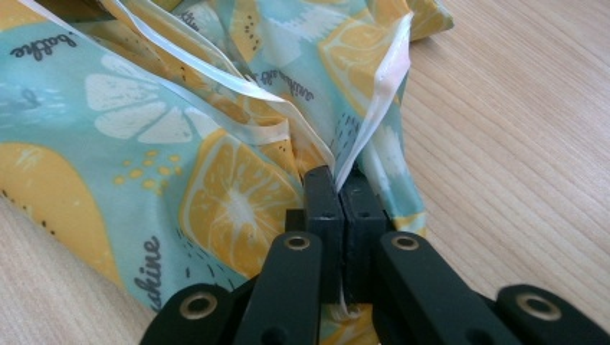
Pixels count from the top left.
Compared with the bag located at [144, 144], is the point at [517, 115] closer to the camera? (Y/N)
N.
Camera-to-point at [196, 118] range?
0.095 meters.
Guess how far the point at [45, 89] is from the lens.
Roughly 0.089 meters from the viewpoint.
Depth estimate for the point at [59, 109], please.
0.089 meters.
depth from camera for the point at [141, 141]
Around 0.090 meters.
